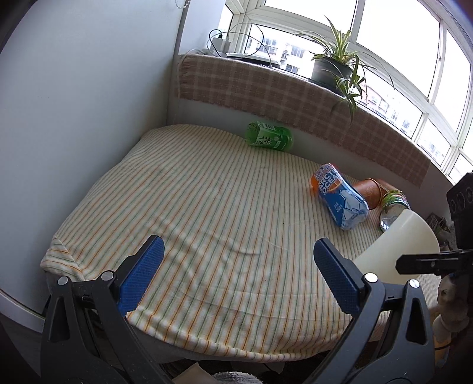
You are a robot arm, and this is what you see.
If you faced the camera, which of your ears, right or left, would be nearer to the potted plant? left
Cutting away the image from the bottom up, is the potted plant gone before the green bottle at (263, 135)? no
If this photo were rotated 90 degrees counterclockwise, would the green bottle at (263, 135) be below or above the potted plant? below
If the photo were read like a map with north at the top, which of the green bottle at (263, 135) or the potted plant would be further north? the potted plant
